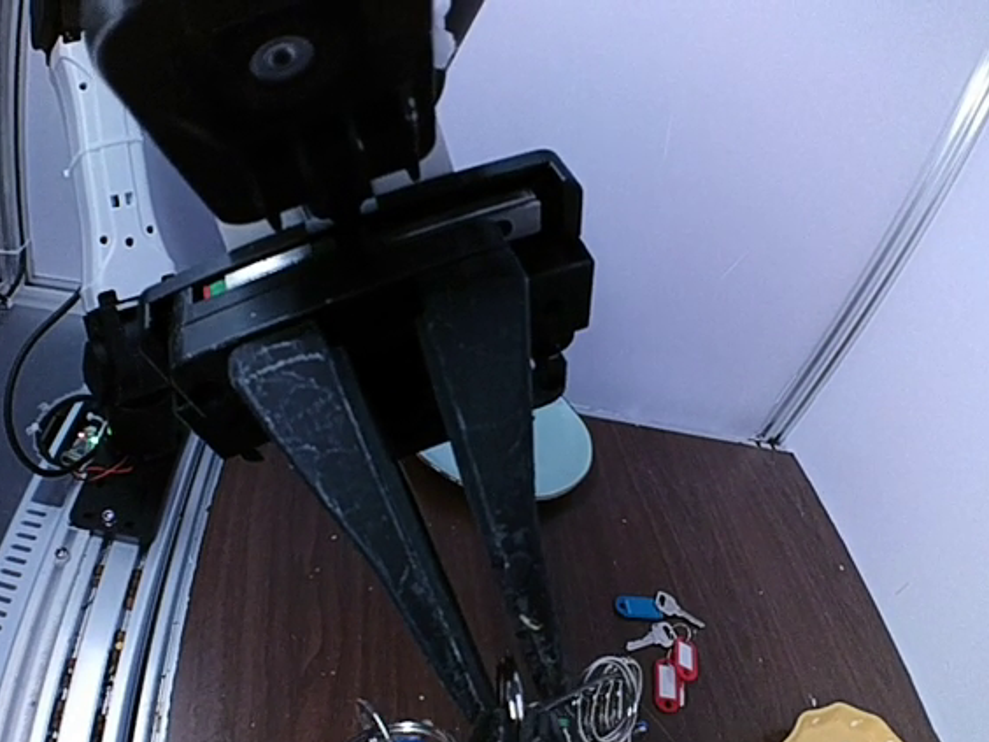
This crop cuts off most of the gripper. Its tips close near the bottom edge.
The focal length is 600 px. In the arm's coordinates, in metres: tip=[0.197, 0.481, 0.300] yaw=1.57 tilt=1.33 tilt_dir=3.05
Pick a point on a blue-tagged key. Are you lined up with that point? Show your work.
Blue-tagged key: pixel (632, 606)
Where the gripper would land if it went straight down: below the picture
Offset right in the picture ≈ 0.201 m
Offset up in the picture ≈ 0.242 m
Picture right, in the arm's axes = (cos(yaw), sin(yaw)) = (cos(1.57), sin(1.57)) = (0.001, 1.000)
Picture up, in the arm's axes = (-sin(yaw), cos(yaw)) = (-1.000, 0.001)
Move = offset right × picture right + offset up × picture up = 0.201 × (0.001, 1.000) + 0.242 × (-1.000, 0.001) = (-0.242, 0.201) m
New position = tip + move = (0.197, 0.481) + (-0.242, 0.201) = (-0.045, 0.682) m
Length of the move = √((-0.242)² + 0.201²) = 0.315 m
Lined up (within 0.02 m)? 0.315 ≥ 0.02, so no
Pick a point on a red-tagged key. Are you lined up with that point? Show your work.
Red-tagged key: pixel (667, 684)
Where the gripper would land if it went straight down: below the picture
Offset right in the picture ≈ 0.224 m
Offset up in the picture ≈ 0.168 m
Picture right, in the arm's axes = (cos(yaw), sin(yaw)) = (cos(1.57), sin(1.57)) = (0.001, 1.000)
Picture up, in the arm's axes = (-sin(yaw), cos(yaw)) = (-1.000, 0.001)
Move = offset right × picture right + offset up × picture up = 0.224 × (0.001, 1.000) + 0.168 × (-1.000, 0.001) = (-0.168, 0.224) m
New position = tip + move = (0.197, 0.481) + (-0.168, 0.224) = (0.029, 0.705) m
Length of the move = √((-0.168)² + 0.224²) = 0.280 m
Lined up (within 0.02 m)? 0.280 ≥ 0.02, so no
